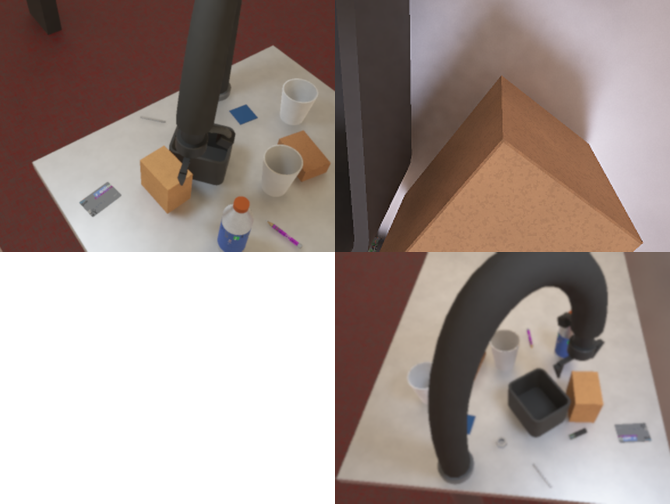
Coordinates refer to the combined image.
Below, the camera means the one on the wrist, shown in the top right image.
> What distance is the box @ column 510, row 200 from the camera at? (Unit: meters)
0.143
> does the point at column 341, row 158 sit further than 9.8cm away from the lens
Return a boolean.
true
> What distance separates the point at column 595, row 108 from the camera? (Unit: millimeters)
235
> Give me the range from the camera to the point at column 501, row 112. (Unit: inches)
6.4
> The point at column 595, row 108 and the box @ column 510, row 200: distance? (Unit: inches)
4.4
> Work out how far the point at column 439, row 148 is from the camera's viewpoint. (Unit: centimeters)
24.3
